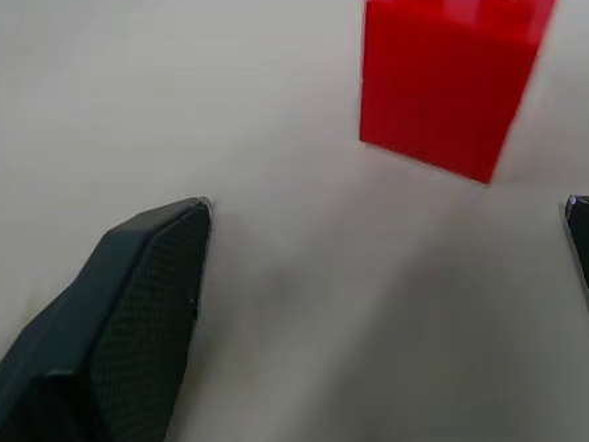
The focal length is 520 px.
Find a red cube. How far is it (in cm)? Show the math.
Pixel: (459, 8)
Edges: (365, 6), (533, 64)
Span in the image = sqrt((533 - 365)**2 + (64 - 6)**2) = 178 px
Physical span ~ 3.0 cm
Depth = focal length * physical span / span in the image = 520 * 3.0 / 178 = 8.8 cm
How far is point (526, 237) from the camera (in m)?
0.104
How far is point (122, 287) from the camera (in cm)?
6.4
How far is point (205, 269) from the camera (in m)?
0.100
